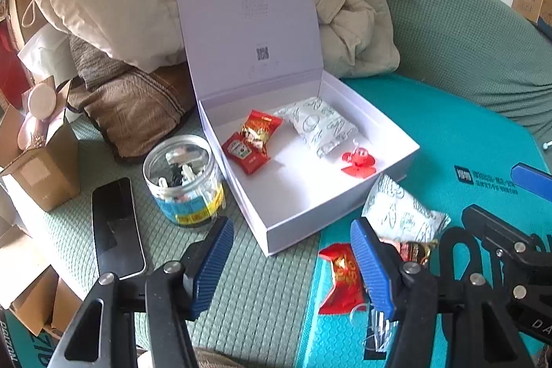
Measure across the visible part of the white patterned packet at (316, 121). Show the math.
True size ≈ 6.1 cm
Opposite edges: (301, 137), (331, 107)
Apparent size = √((331 - 301)² + (137 - 107)²) = 42 px
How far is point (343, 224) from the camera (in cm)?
26.9
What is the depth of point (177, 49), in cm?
28.1
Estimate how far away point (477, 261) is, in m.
0.23
